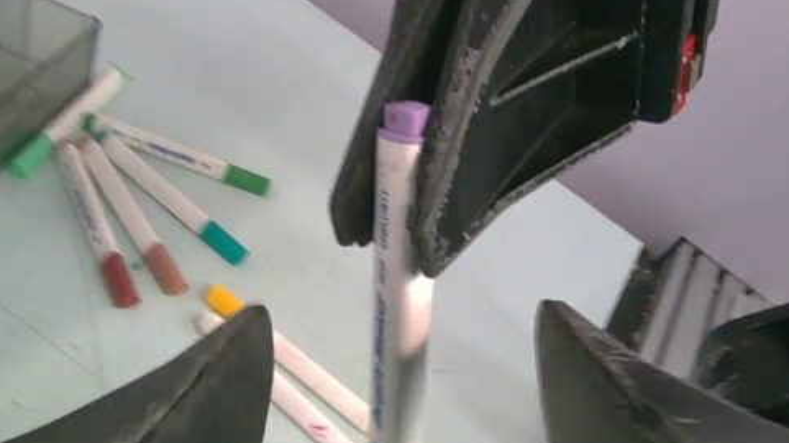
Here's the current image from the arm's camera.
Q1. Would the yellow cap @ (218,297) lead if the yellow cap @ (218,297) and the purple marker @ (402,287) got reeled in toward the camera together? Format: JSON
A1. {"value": "no"}

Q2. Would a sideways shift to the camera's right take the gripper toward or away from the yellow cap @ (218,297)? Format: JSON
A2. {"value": "away from"}

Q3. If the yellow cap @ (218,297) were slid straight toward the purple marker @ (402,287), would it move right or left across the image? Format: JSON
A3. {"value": "right"}

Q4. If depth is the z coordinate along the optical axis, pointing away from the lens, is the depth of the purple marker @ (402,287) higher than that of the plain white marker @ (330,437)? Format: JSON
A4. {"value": "no"}

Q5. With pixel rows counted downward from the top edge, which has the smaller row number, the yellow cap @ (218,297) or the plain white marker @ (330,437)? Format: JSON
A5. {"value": "the yellow cap"}

